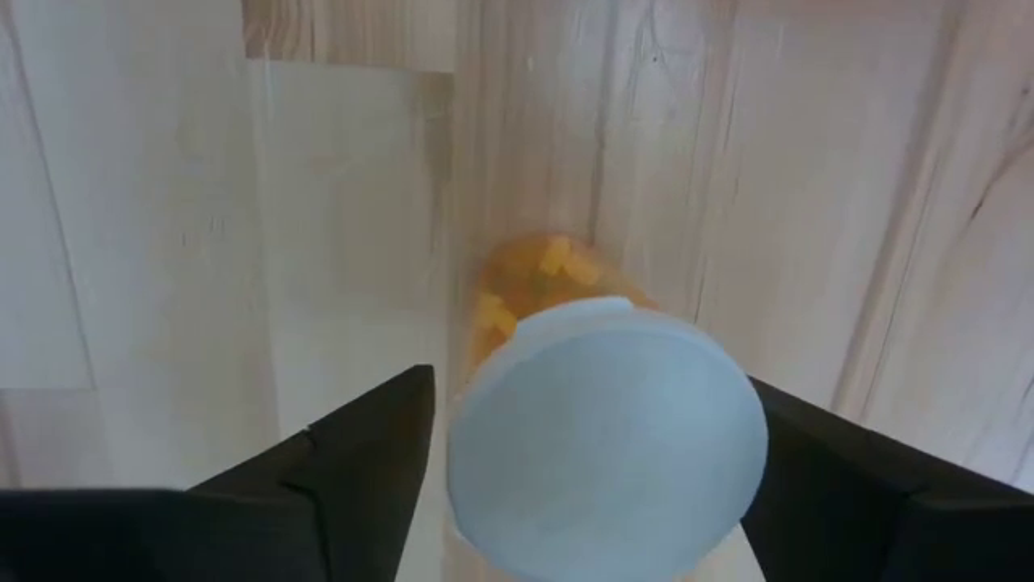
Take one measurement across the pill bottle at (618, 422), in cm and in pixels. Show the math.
True span ≈ 4.4 cm
Edge pixels: (462, 392), (766, 451)
Span in the image = √((766 - 462)² + (451 - 392)²) = 310 px
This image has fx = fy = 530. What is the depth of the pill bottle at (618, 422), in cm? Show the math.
Distance = focal length · true span / span in the image = 530 · 4.4 / 310 = 7.5 cm
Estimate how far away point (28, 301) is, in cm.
12.3
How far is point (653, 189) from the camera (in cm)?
12.7
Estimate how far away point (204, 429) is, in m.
0.14
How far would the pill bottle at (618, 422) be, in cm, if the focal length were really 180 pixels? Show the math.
Distance = focal length · true span / span in the image = 180 · 4.4 / 310 = 2.6 cm
